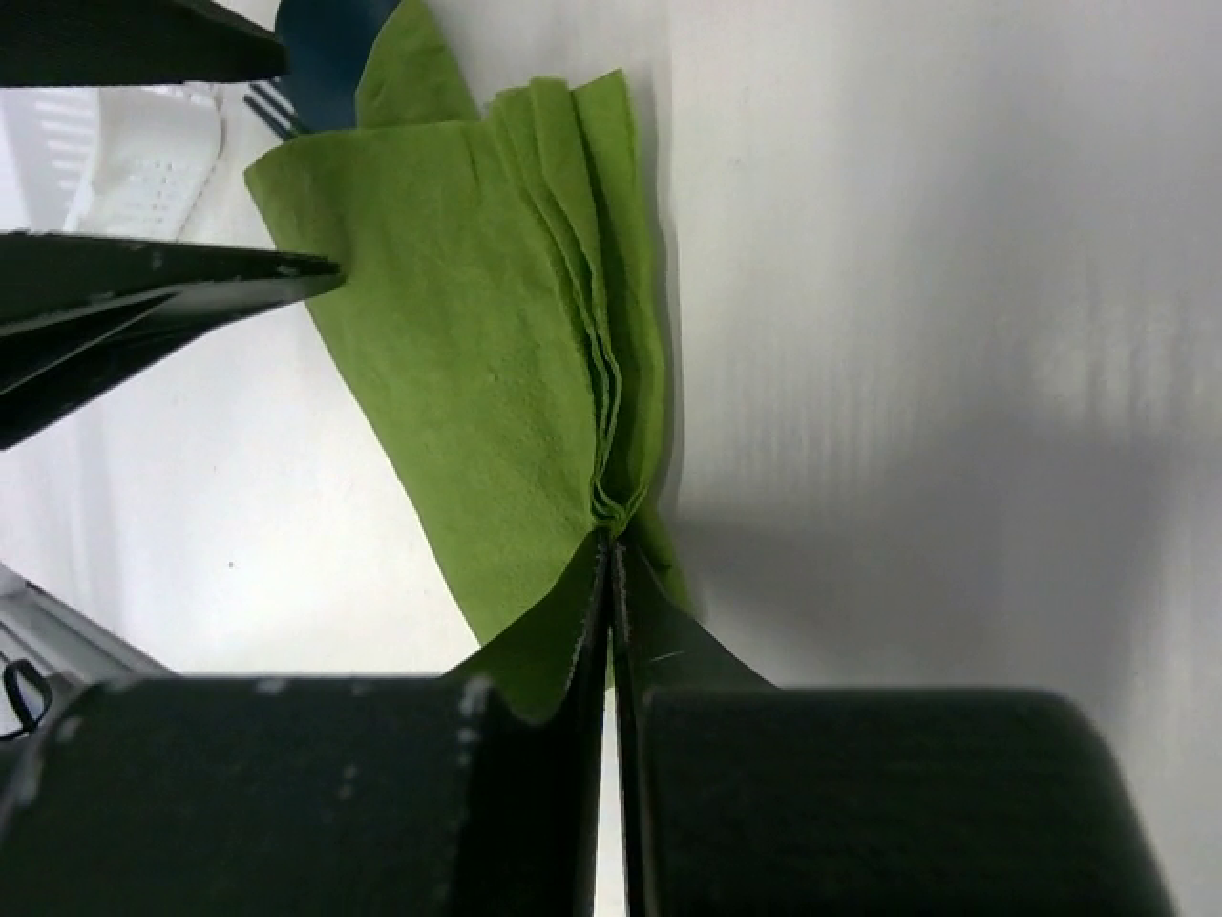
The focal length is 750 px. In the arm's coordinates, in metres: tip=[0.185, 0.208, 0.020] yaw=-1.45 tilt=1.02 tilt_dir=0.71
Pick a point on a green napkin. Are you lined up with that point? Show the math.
Green napkin: at (489, 325)
Where the gripper would land if lowered vertically: (644, 541)
Gap right in the image ≈ -0.033 m
Gap up in the image ≈ 0.046 m
Image right, in the arm's axes = (cos(yaw), sin(yaw)) = (cos(-1.45), sin(-1.45)) = (0.121, -0.993)
Image up, in the arm's axes = (-sin(yaw), cos(yaw)) = (0.993, 0.121)
Move = gap right * image right + gap up * image up = -0.033 * (0.121, -0.993) + 0.046 * (0.993, 0.121) = (0.042, 0.038) m
Target = tip + move = (0.185, 0.208) + (0.042, 0.038) = (0.227, 0.246) m
Length of the move = sqrt(0.042^2 + 0.038^2) = 0.057 m
Lined up (within 0.02 m)? 0.057 >= 0.02, so no
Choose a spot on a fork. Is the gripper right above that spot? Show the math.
Fork: at (273, 96)
Where the gripper would land if lowered vertically: (644, 541)
Gap right in the image ≈ -0.128 m
Gap up in the image ≈ 0.118 m
Image right, in the arm's axes = (cos(yaw), sin(yaw)) = (cos(-1.45), sin(-1.45)) = (0.121, -0.993)
Image up, in the arm's axes = (-sin(yaw), cos(yaw)) = (0.993, 0.121)
Move = gap right * image right + gap up * image up = -0.128 * (0.121, -0.993) + 0.118 * (0.993, 0.121) = (0.102, 0.141) m
Target = tip + move = (0.185, 0.208) + (0.102, 0.141) = (0.287, 0.349) m
Length of the move = sqrt(0.102^2 + 0.141^2) = 0.174 m
Lined up (within 0.02 m)? 0.174 >= 0.02, so no
